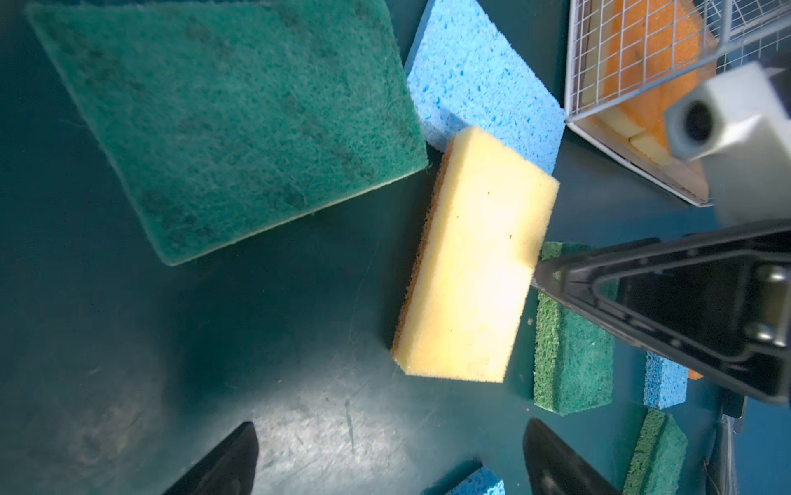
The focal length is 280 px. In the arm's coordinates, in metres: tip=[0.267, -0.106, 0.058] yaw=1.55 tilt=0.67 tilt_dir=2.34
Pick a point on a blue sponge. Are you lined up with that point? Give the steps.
Blue sponge: pixel (471, 81)
Going straight down, the gripper lands at: (345, 370)
Gap right in the picture ≈ 0.065 m
Gap up in the picture ≈ 0.140 m
Picture right, in the arm's axes = (cos(yaw), sin(yaw)) = (cos(1.55), sin(1.55)) = (0.021, 1.000)
Picture up, in the arm's axes = (-sin(yaw), cos(yaw)) = (-1.000, 0.021)
Move = gap right · picture right + gap up · picture up = 0.065 · (0.021, 1.000) + 0.140 · (-1.000, 0.021) = (-0.139, 0.068) m
New position = tip + move = (0.267, -0.106) + (-0.139, 0.068) = (0.128, -0.038) m
Distance to move = √((-0.139)² + 0.068²) = 0.155 m
Lined up (within 0.02 m)? 0.155 ≥ 0.02, so no
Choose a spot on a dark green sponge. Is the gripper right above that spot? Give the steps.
Dark green sponge: pixel (657, 458)
Going straight down, the gripper lands at: (345, 370)
Gap right in the picture ≈ 0.320 m
Gap up in the picture ≈ -0.135 m
Picture right, in the arm's axes = (cos(yaw), sin(yaw)) = (cos(1.55), sin(1.55)) = (0.021, 1.000)
Picture up, in the arm's axes = (-sin(yaw), cos(yaw)) = (-1.000, 0.021)
Move = gap right · picture right + gap up · picture up = 0.320 · (0.021, 1.000) + (-0.135) · (-1.000, 0.021) = (0.142, 0.317) m
New position = tip + move = (0.267, -0.106) + (0.142, 0.317) = (0.409, 0.211) m
Distance to move = √(0.142² + 0.317²) = 0.347 m
Lined up (within 0.02 m)? 0.347 ≥ 0.02, so no
